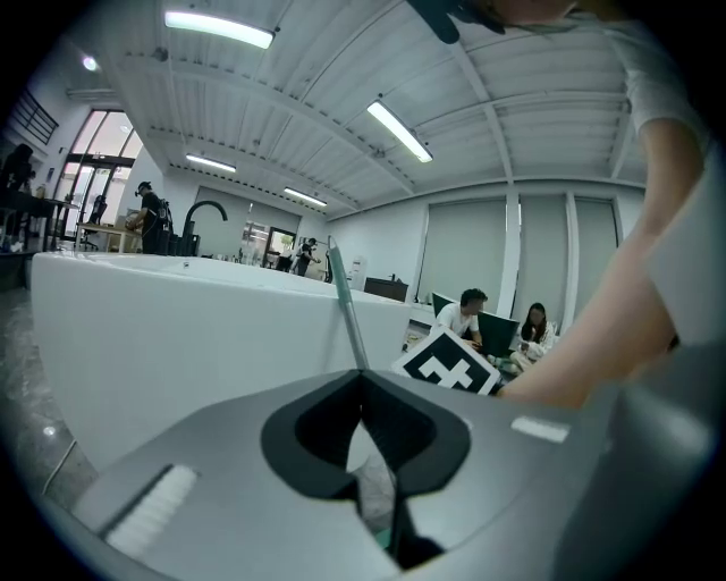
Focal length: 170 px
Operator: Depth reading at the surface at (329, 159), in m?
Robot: 2.81 meters
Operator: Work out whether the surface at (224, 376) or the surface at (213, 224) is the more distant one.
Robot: The surface at (213, 224)
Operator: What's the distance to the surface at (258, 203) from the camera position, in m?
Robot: 4.36 meters
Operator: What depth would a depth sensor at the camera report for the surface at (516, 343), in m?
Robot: 2.03 meters
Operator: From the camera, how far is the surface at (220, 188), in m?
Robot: 3.62 meters
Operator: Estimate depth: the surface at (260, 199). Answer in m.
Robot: 4.30 meters
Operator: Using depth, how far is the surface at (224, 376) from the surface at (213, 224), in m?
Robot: 5.58 meters
